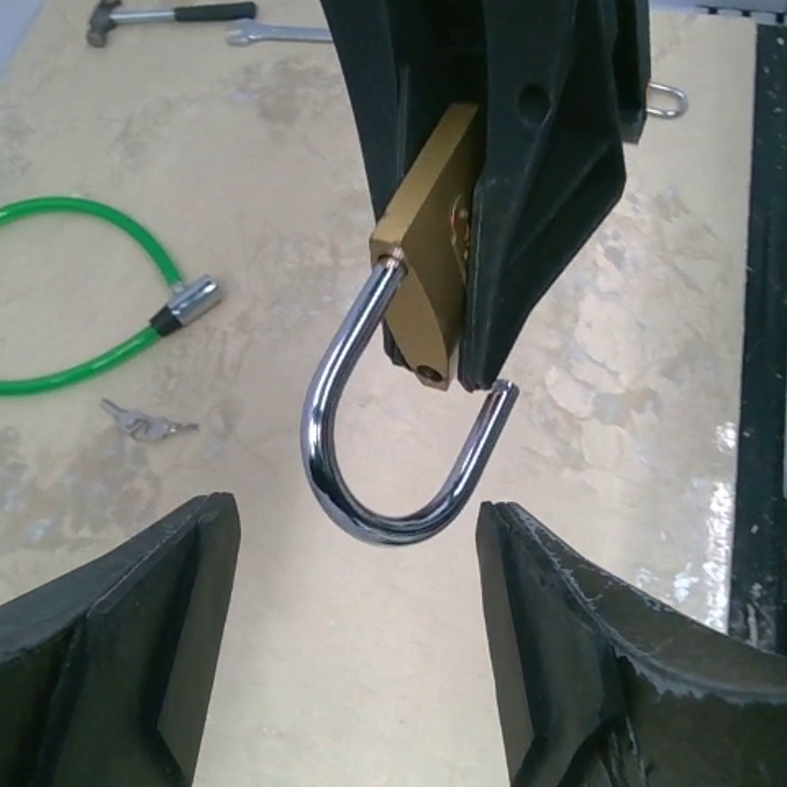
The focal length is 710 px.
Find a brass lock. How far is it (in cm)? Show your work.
Pixel: (423, 225)
Edges: (406, 367), (434, 130)
Apparent size = sqrt((434 - 406)^2 + (367 - 130)^2) = 239 px
Real size: about 6.3 cm
Depth = focal length * real size / apparent size = 710 * 6.3 / 239 = 18.7 cm
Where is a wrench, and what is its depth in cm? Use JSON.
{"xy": [253, 31], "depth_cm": 67.9}
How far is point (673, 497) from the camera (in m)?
0.466
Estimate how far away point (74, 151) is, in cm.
64.3
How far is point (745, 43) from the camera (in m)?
0.619
